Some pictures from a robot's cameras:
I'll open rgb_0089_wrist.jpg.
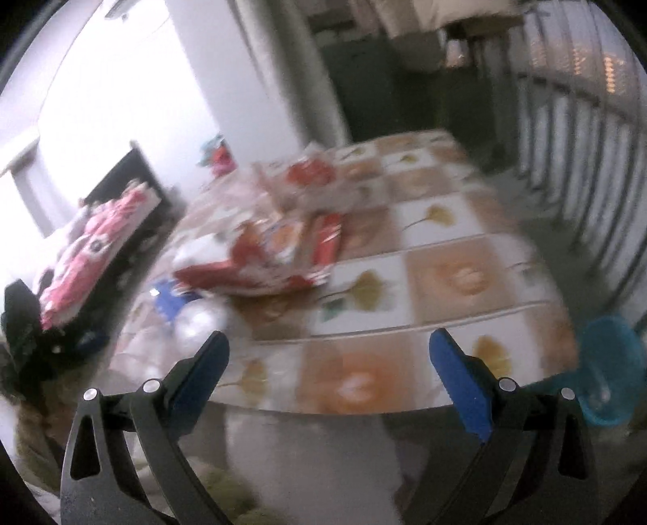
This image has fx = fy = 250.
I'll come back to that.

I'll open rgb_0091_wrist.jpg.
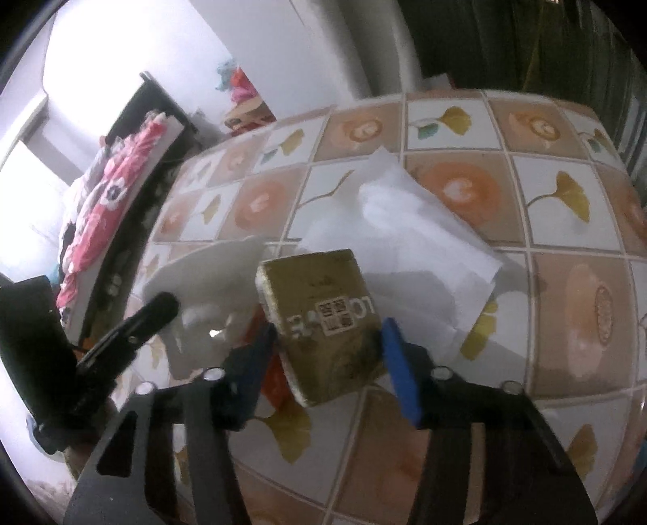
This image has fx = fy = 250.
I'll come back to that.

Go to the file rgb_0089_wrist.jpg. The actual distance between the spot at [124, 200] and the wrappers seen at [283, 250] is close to 2501 millimetres.
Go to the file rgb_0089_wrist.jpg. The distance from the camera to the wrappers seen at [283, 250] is 315 millimetres.
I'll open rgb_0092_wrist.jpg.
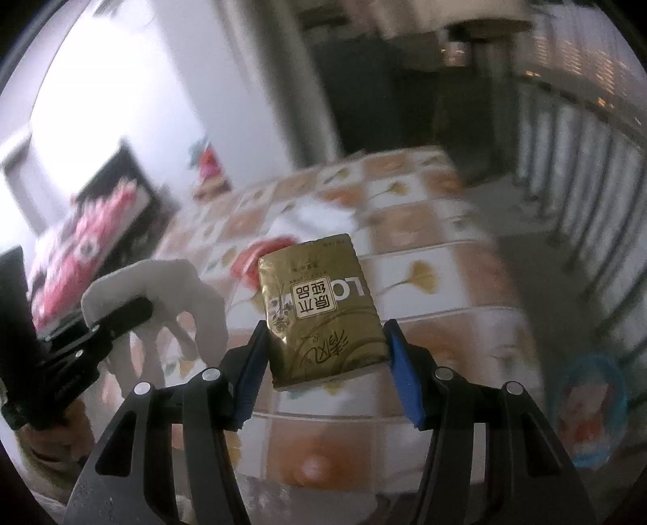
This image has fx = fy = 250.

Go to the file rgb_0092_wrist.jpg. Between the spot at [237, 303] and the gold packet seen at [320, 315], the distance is 200 millimetres.
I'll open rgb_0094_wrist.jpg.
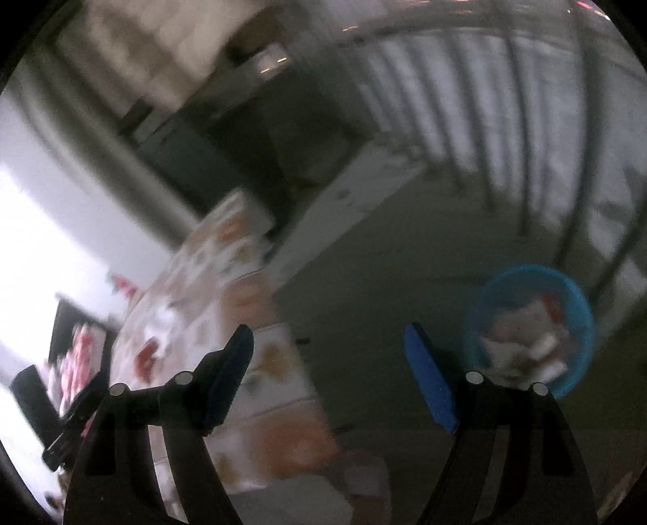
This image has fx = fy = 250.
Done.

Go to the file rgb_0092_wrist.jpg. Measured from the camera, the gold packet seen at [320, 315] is 111 millimetres away.
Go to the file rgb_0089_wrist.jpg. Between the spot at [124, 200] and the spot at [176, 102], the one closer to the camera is the spot at [176, 102].
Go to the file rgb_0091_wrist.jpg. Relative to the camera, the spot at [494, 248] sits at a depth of 119 millimetres.
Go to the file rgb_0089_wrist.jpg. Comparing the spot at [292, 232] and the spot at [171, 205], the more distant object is the spot at [171, 205].
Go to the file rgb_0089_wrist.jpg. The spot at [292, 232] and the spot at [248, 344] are 169 millimetres apart.
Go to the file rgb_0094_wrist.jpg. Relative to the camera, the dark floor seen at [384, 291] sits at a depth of 726 millimetres.
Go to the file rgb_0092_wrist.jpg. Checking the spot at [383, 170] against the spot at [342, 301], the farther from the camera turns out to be the spot at [383, 170].
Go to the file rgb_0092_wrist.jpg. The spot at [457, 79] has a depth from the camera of 1014 millimetres.
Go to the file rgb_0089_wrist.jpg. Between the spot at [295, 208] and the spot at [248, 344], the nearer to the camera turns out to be the spot at [248, 344].
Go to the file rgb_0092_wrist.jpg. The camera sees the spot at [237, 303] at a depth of 279 millimetres.
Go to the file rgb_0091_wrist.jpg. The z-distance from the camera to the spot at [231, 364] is 77 millimetres.
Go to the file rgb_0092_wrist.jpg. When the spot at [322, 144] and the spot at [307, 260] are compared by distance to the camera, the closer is the spot at [307, 260].
